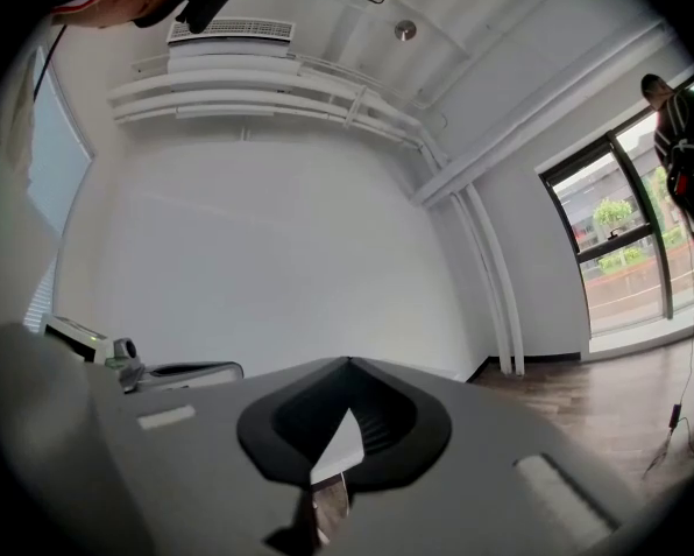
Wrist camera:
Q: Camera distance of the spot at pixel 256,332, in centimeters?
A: 85.9 centimeters
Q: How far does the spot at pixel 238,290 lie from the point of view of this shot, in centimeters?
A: 87.4 centimeters
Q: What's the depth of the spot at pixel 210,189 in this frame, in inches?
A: 36.7 inches
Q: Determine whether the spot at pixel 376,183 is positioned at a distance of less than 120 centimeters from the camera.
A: no
